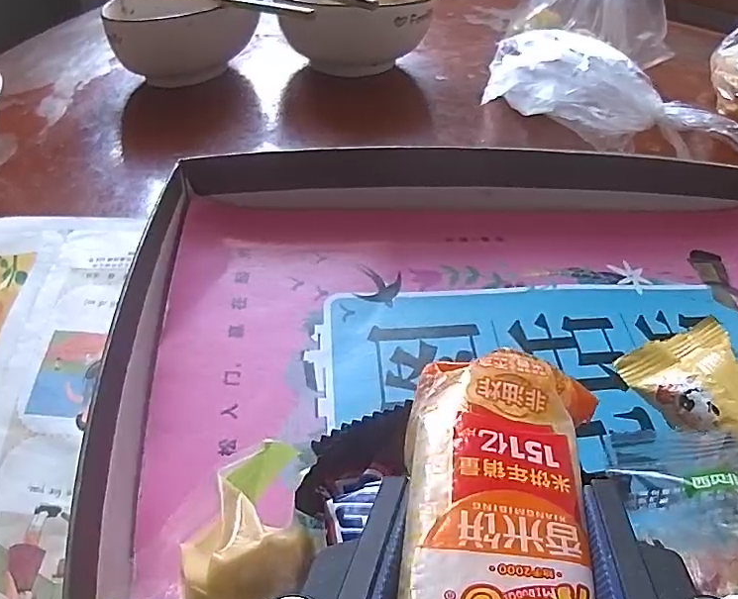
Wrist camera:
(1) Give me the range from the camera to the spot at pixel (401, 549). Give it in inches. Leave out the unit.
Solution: 3.8
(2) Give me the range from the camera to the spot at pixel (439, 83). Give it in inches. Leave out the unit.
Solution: 15.7
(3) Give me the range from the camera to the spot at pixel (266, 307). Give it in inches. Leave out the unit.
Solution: 8.5
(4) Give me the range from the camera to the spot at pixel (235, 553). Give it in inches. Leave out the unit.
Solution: 4.9
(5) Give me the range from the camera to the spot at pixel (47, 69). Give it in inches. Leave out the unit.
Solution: 17.1
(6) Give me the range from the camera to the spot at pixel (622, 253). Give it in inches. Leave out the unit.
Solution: 9.6
